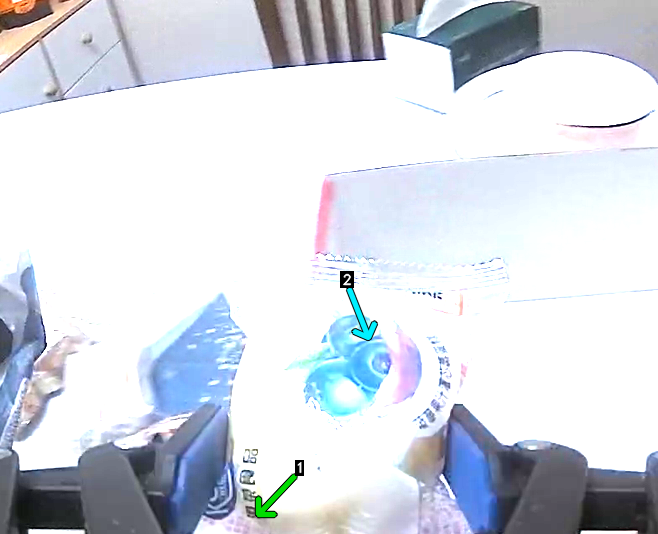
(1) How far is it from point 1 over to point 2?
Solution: That's roughly 4.4 cm.
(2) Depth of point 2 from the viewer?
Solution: About 13.4 cm from the camera.
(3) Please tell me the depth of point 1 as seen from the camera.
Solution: 12.0 cm or so.
